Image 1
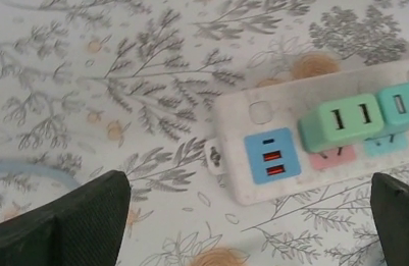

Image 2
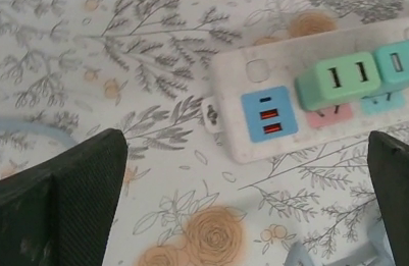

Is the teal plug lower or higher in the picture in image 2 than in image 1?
higher
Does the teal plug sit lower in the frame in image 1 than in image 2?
yes
